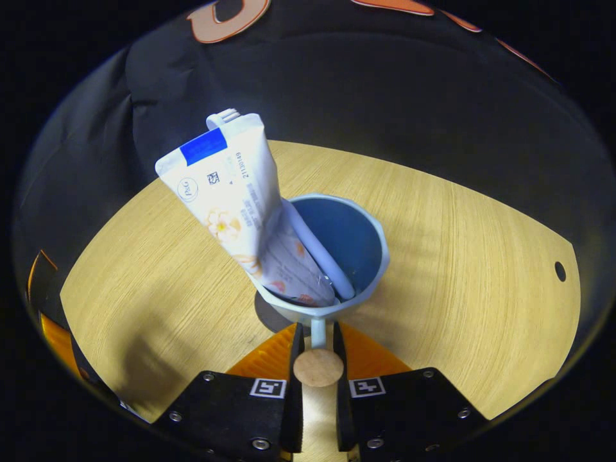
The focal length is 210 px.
farther item, the desk at (467, 256) vs the spot at pixel (308, 123) ... the spot at pixel (308, 123)
depth reading for the spot at pixel (176, 299) ... 0.204 m
the spot at pixel (382, 310) to the desk at (467, 256) dist ... 0.139 m
more remote of the spot at pixel (224, 287) and the spot at pixel (219, 355) ... the spot at pixel (224, 287)
